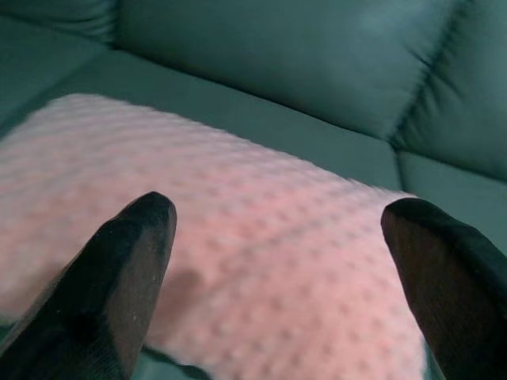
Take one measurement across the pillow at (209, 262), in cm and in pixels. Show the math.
Actual size ≈ 19.2 cm
Endpoints: (180, 360), (247, 141)
Size in the image = √((247 − 180)² + (360 − 141)²) = 229 px
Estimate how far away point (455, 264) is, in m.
0.07
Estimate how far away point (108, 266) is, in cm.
6.3
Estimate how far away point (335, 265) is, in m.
0.23
